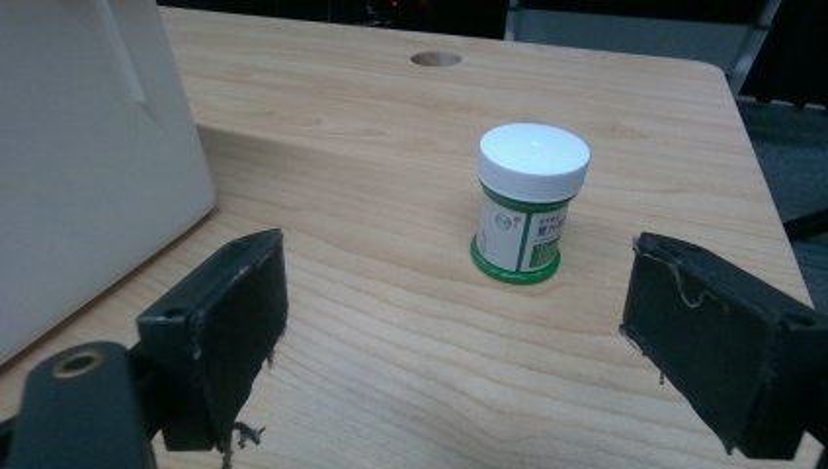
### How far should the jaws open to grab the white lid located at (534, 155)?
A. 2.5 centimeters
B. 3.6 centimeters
B

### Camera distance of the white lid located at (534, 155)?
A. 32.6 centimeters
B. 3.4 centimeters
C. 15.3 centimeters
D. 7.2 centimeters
C

